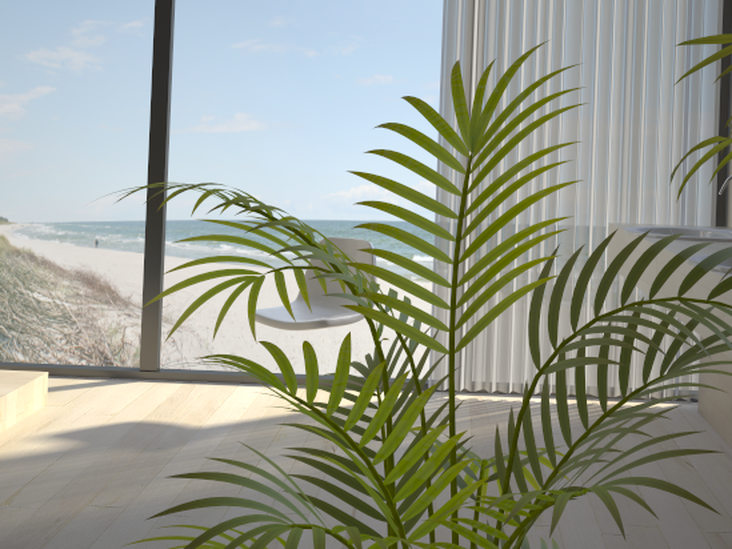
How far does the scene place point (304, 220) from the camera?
15494 mm

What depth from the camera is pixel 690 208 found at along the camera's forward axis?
4.96m

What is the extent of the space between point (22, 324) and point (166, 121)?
10.4 m

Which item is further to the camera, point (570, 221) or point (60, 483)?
point (570, 221)

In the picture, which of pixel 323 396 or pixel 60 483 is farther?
pixel 323 396

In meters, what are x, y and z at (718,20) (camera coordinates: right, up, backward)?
(1.49, 1.07, -4.84)

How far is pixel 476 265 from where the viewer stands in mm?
1348

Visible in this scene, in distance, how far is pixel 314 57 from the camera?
50.1 ft

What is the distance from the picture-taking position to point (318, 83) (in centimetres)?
1531

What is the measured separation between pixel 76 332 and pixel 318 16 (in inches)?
198

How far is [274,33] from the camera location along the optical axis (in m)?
15.2

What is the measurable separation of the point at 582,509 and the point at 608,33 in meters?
2.19

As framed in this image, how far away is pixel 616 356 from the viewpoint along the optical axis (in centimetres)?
503

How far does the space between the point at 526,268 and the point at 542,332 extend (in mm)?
3747

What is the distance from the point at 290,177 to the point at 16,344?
12.8 feet

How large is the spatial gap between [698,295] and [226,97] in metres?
12.7

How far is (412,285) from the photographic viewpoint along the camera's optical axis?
1.34 metres

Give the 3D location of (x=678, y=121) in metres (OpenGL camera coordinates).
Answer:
(1.33, 0.65, -4.93)

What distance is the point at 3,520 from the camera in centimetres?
338

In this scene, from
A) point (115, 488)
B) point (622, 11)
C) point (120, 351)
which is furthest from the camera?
point (120, 351)

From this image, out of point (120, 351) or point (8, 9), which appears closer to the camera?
point (8, 9)

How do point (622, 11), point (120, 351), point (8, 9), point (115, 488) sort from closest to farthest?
point (115, 488) → point (622, 11) → point (8, 9) → point (120, 351)

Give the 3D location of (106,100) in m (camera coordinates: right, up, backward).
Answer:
(-3.27, 2.20, -14.94)
